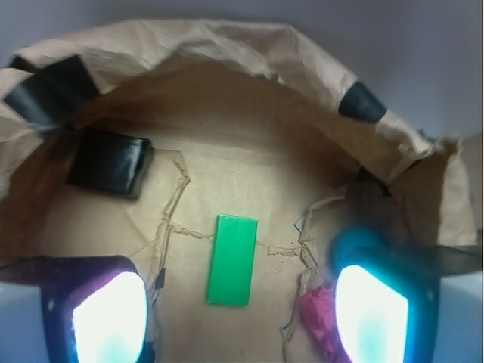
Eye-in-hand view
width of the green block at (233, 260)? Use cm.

I'd estimate 3.1 centimeters.

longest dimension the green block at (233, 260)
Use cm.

About 6.2 centimeters, I think.

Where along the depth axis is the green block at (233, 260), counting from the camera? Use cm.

17.4 centimeters, roughly.

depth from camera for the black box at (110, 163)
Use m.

The depth is 0.177 meters.

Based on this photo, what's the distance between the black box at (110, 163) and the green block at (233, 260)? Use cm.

The distance is about 11.2 centimeters.

